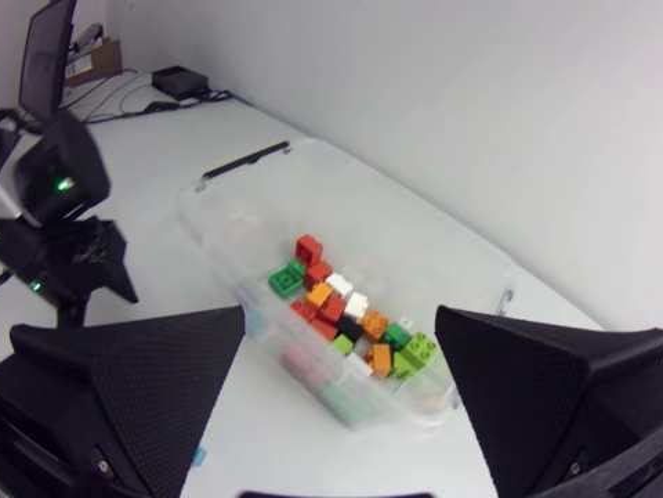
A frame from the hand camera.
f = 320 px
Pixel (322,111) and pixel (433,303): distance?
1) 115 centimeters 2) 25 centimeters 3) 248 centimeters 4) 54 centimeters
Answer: 4
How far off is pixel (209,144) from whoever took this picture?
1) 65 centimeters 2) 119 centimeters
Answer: 1
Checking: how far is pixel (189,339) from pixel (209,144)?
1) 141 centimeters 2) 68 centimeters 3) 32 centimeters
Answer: 2
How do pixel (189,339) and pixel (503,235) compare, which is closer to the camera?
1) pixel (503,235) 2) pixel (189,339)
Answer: 2
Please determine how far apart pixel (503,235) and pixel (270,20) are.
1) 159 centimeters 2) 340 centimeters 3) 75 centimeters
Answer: 3
